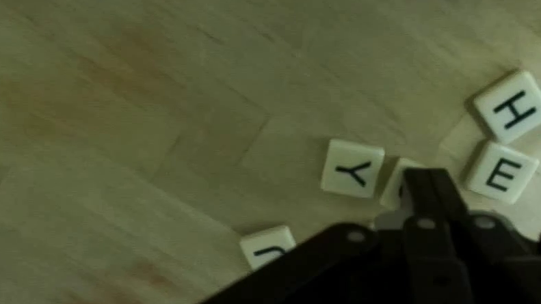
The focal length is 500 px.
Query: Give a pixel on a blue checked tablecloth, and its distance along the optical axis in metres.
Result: no blue checked tablecloth visible
